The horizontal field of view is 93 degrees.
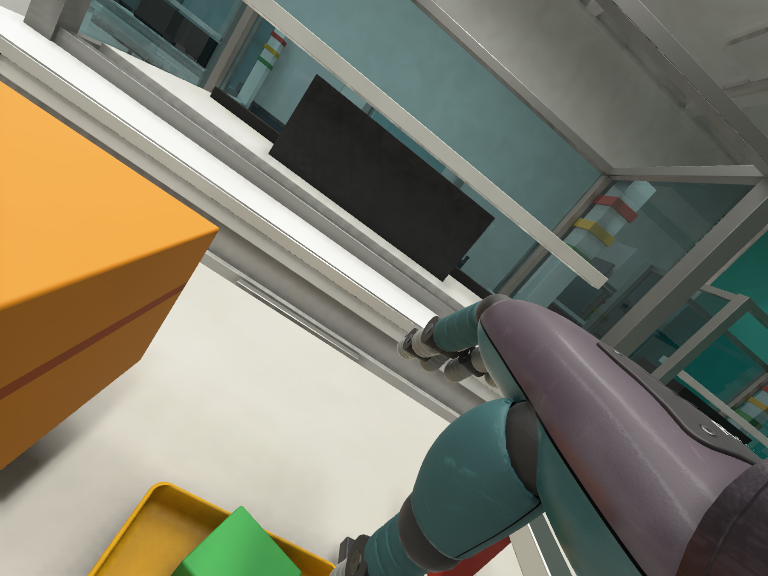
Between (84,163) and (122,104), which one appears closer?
(84,163)

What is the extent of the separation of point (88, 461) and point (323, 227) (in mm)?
689

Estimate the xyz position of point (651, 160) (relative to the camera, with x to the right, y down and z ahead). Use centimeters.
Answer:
(375.8, -179.1, 508.2)

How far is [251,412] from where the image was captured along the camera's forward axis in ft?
1.23

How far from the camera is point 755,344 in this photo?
392.0 cm

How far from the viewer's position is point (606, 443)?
0.231ft

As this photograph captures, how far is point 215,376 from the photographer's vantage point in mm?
383

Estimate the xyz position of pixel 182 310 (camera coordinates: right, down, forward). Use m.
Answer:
(-0.243, 0.027, 0.436)

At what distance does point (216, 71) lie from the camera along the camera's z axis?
1.38m

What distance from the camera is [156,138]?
67.1 cm

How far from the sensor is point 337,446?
41.4 cm

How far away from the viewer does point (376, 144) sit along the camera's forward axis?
1.02m

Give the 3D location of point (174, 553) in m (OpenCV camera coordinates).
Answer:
(-0.135, 0.171, 0.233)

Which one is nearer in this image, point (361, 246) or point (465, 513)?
point (465, 513)

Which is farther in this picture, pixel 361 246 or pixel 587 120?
pixel 587 120

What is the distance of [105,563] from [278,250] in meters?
0.48

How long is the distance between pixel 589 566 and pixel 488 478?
2.6 centimetres

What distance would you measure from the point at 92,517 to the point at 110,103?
28.76 inches

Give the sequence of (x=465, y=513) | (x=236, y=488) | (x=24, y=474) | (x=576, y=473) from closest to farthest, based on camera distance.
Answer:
(x=576, y=473) < (x=465, y=513) < (x=24, y=474) < (x=236, y=488)

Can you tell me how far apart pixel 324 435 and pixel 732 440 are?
39.4 centimetres

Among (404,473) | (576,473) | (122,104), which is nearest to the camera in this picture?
(576,473)

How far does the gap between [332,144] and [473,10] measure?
481.3 cm

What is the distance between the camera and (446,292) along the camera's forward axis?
1.03 m
